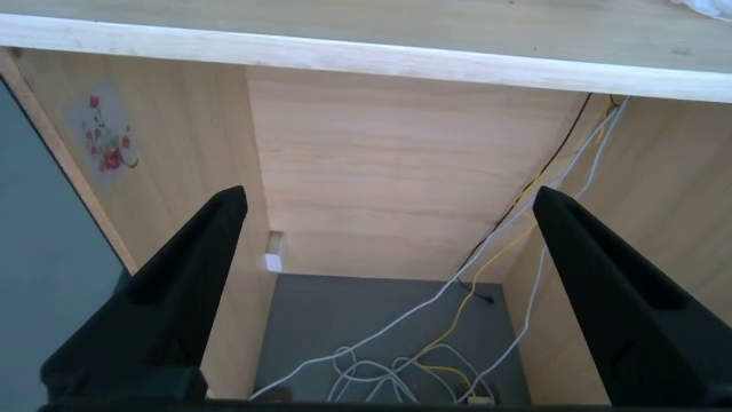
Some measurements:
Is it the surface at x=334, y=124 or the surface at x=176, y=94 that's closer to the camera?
surface at x=176, y=94
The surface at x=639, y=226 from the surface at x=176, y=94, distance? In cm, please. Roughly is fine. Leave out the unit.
78
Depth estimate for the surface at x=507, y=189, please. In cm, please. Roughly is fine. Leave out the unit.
93
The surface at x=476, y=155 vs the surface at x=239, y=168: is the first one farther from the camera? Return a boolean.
True
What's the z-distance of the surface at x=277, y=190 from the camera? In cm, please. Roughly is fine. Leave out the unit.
92
